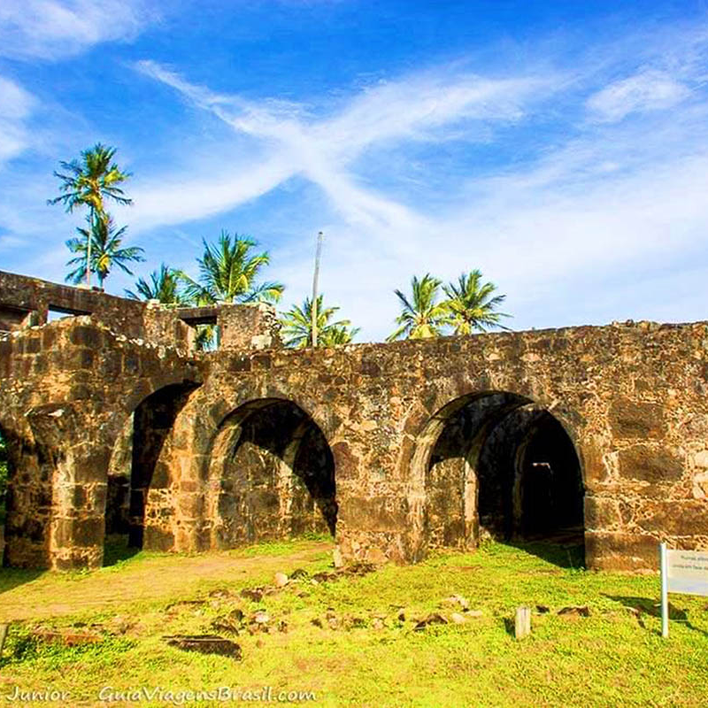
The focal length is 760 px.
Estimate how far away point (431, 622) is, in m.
8.352
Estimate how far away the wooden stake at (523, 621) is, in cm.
774.6
